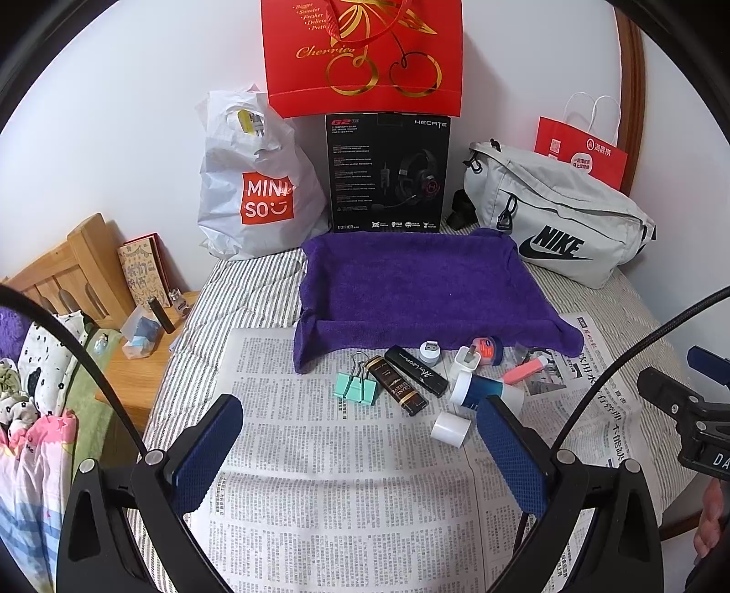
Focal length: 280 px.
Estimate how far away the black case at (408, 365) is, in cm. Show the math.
True size ≈ 8.1 cm
Edge pixels: (387, 350), (446, 391)
Apparent size = √((446 − 387)² + (391 − 350)²) = 72 px
Distance from the camera = focal length × true size ÷ apparent size = 280 × 8.1 ÷ 72 = 31.5 cm
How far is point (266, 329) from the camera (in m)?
0.351
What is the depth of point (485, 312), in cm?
36.1
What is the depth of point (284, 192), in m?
0.379
